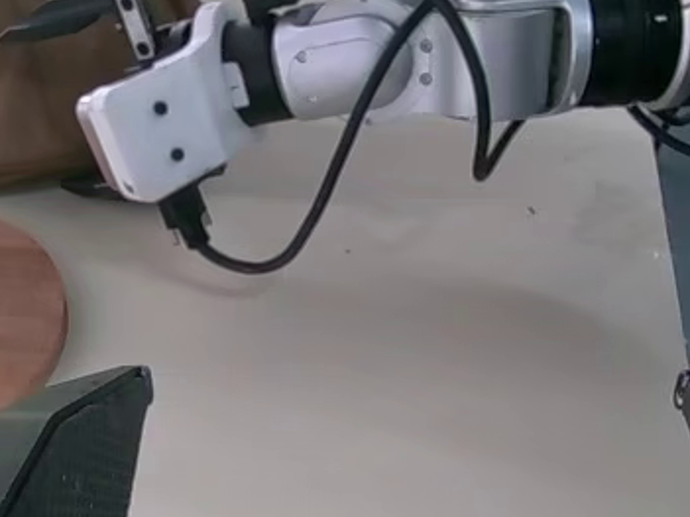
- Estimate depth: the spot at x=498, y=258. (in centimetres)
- approx. 41.8 cm
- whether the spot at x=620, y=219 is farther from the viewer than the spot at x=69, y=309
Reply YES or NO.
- YES
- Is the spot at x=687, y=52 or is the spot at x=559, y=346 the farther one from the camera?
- the spot at x=559, y=346
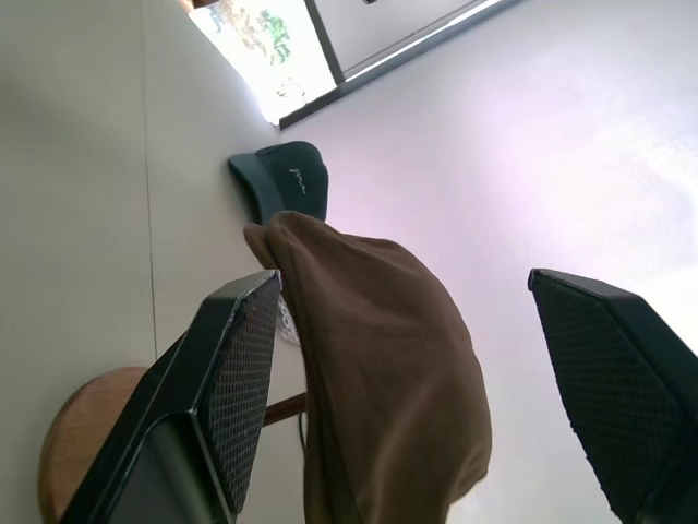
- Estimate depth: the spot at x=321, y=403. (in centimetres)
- approx. 13.5 cm
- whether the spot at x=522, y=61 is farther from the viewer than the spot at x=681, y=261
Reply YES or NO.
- YES
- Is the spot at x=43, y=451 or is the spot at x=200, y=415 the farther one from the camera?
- the spot at x=43, y=451
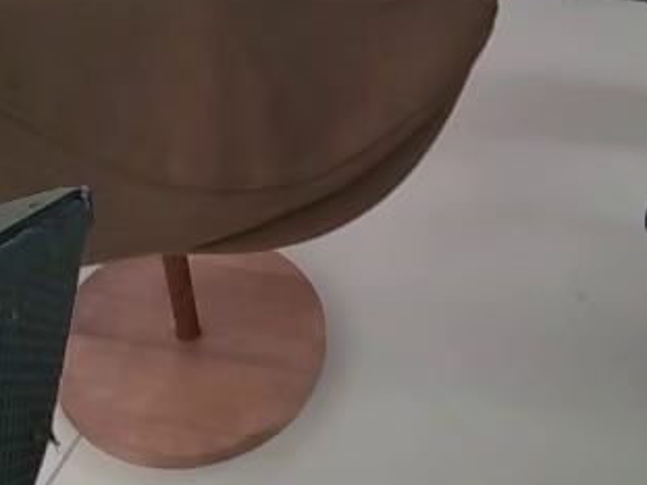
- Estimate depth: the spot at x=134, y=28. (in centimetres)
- approx. 23.8 cm
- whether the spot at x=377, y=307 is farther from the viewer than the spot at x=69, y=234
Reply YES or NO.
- YES
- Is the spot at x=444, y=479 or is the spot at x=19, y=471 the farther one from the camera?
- the spot at x=444, y=479
